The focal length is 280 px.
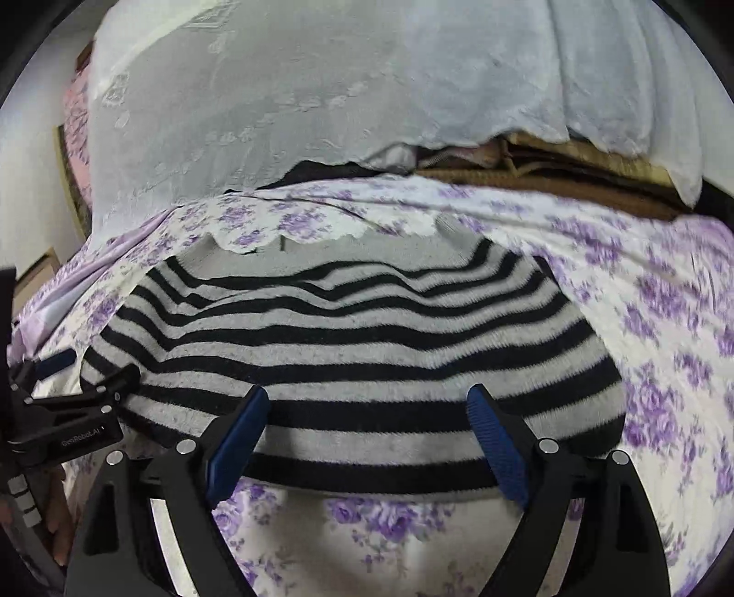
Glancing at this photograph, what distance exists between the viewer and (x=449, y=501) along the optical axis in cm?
9.7

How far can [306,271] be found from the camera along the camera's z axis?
240mm

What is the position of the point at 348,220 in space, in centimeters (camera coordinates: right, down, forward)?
(-2.7, -11.7, 34.5)

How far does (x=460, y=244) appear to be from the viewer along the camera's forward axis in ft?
0.786

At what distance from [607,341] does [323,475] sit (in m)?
0.207

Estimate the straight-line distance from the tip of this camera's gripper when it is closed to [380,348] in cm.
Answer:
2.9

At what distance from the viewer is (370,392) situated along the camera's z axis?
129mm

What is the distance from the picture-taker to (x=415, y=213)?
323 mm

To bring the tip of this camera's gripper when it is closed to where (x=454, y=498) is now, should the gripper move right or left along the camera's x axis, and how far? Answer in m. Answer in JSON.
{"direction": "right", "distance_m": 0.035}

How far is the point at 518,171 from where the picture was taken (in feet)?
1.412

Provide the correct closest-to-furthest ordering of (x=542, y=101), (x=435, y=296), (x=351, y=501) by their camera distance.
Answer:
(x=351, y=501) → (x=435, y=296) → (x=542, y=101)

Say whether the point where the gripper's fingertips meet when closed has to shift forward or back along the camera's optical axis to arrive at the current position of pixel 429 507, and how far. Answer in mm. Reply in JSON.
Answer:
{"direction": "back", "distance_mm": 33}

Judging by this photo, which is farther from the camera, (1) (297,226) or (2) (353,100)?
(2) (353,100)

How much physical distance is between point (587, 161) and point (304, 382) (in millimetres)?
594

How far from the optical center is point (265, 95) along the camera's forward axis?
18.17 inches

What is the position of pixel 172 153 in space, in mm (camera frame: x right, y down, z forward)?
(-552, -449, 553)

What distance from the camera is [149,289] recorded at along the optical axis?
0.226 m

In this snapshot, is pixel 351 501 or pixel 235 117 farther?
pixel 235 117

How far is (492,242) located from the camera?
0.213m

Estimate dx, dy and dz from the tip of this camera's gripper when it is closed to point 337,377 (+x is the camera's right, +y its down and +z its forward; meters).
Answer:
(-0.017, -0.005, 0.008)

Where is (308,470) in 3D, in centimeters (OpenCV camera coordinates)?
(-2.7, 6.8, 10.7)

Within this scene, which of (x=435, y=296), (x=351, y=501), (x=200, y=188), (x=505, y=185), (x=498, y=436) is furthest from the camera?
(x=200, y=188)

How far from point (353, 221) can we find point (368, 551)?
0.334 meters

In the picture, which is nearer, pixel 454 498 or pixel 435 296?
pixel 454 498

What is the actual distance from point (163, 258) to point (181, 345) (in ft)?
0.875

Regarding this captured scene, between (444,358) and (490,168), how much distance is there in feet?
1.595

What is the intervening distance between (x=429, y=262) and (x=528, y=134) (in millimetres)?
381
